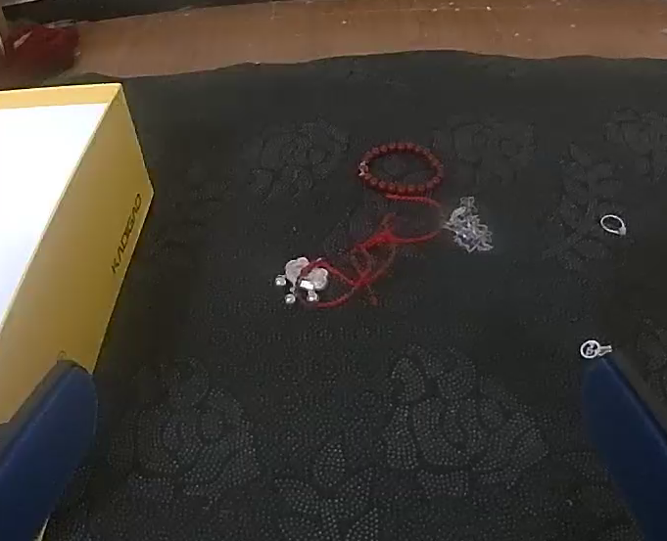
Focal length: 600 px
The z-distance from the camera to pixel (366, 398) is 0.352 meters.
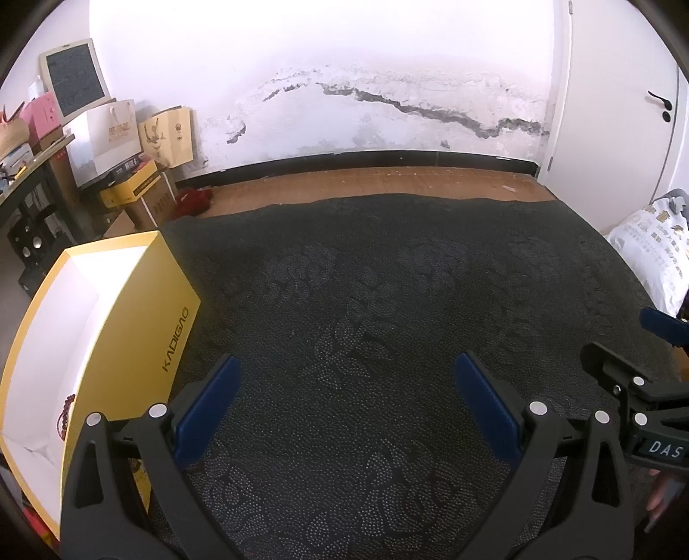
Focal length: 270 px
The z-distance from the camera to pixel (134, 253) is 0.217 meters.
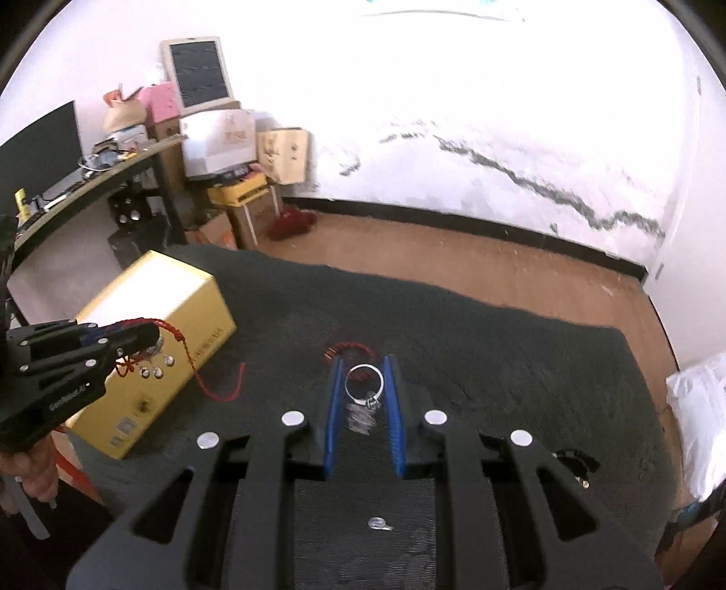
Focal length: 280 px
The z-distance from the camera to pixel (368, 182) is 1.530 meters.
